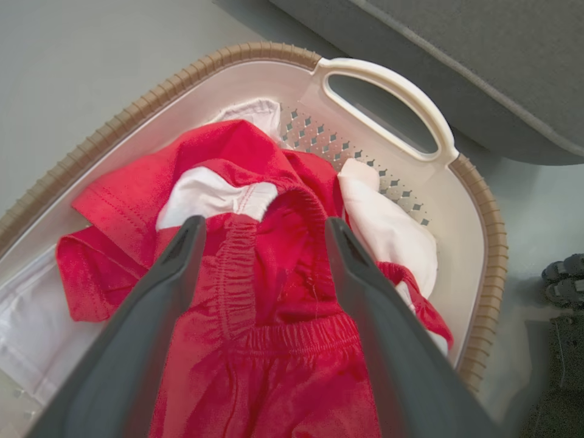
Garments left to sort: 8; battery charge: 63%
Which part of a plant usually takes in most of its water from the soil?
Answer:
The roots take in most of a plant's water from the soil.
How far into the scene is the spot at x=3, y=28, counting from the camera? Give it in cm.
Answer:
The camera is 29.3 cm from the spot at x=3, y=28.
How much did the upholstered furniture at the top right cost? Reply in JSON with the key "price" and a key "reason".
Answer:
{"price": null, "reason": "The photo can't show what the furniture cost."}
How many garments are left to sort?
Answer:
There are 8 garments left to sort.
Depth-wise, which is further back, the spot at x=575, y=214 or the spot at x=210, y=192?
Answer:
The spot at x=575, y=214 is the farther one.
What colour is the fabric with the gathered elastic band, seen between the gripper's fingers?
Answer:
Red
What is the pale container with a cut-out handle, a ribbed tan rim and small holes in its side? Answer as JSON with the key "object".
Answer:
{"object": "laundry basket"}
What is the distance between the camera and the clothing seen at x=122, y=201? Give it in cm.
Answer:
Depth: 14.1 cm.
